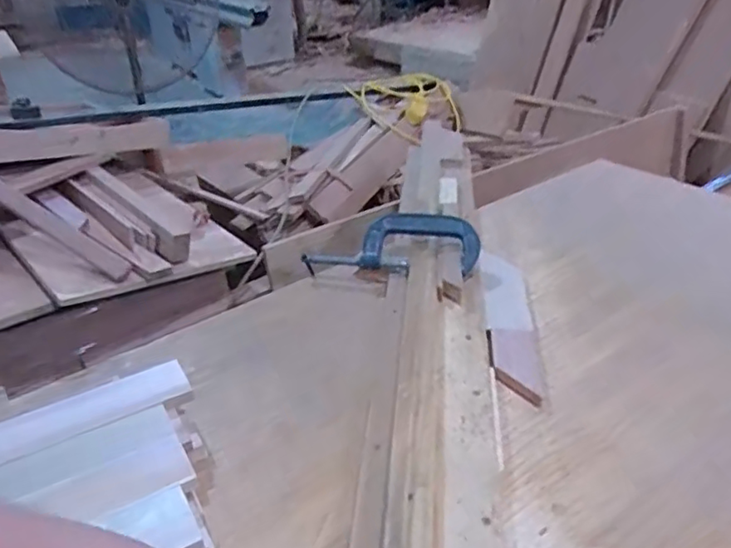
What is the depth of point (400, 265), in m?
0.88
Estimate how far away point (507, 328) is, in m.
0.79
